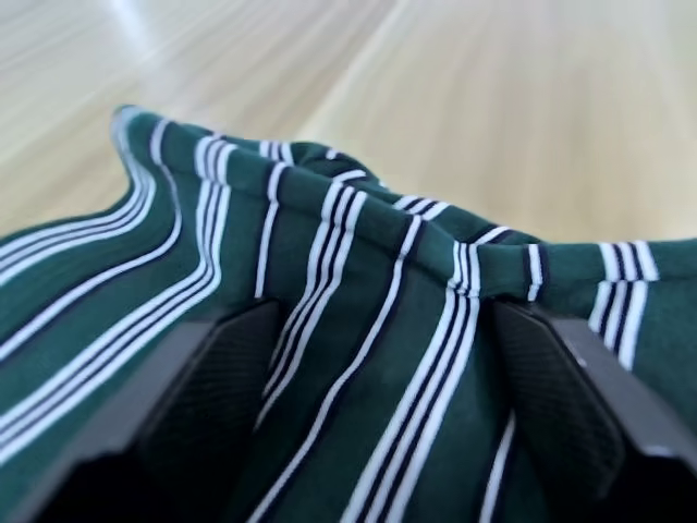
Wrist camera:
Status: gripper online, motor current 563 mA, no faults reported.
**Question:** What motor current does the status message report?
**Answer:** 563 mA

**Question:** Tell me which of pixel [302, 424] and the spot near [273, 218] sits nearer to the lens.
**Answer:** pixel [302, 424]

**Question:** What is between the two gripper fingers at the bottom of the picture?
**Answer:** striped fabric

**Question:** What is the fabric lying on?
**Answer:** a pale wooden surface

**Question:** Any idea how far the spot near [273, 218] is from pixel [110, 380] (centimeters)? Round it. Just the number.
**Answer:** 6

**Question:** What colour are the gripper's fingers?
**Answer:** black

**Question:** Quick one: depth of pixel [547, 291] (centimeters)? Round it. Just the number.
**Answer:** 9

